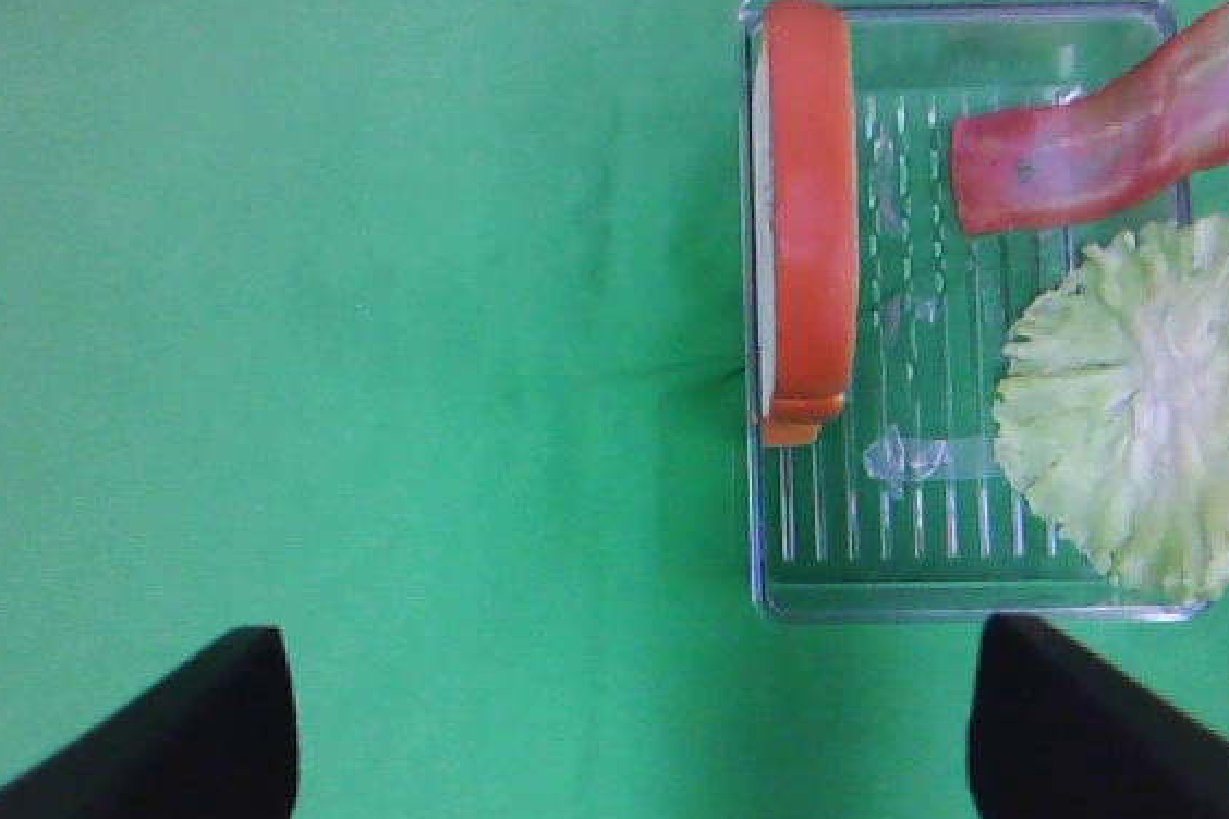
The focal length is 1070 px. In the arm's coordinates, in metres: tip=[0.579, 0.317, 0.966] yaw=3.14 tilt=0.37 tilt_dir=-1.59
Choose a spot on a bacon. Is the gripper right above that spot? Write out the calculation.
Bacon: at (1223, 90)
Where the gripper would land: (609, 514)
Offset right in the image ≈ 0.171 m
Offset up in the image ≈ 0.128 m
Image right, in the arm's axes = (cos(yaw), sin(yaw)) = (cos(3.14), sin(3.14)) = (-1.000, 0.002)
Image up, in the arm's axes = (-sin(yaw), cos(yaw)) = (-0.002, -1.000)
Move = offset right × image right + offset up × image up = 0.171 × (-1.000, 0.002) + 0.128 × (-0.002, -1.000) = (-0.171, -0.128) m
Goal = tip + move = (0.579, 0.317) + (-0.171, -0.128) = (0.408, 0.189) m
Distance to move = √((-0.171)² + (-0.128)²) = 0.214 m
Lined up (within 0.02 m)? 0.214 ≥ 0.02, so no
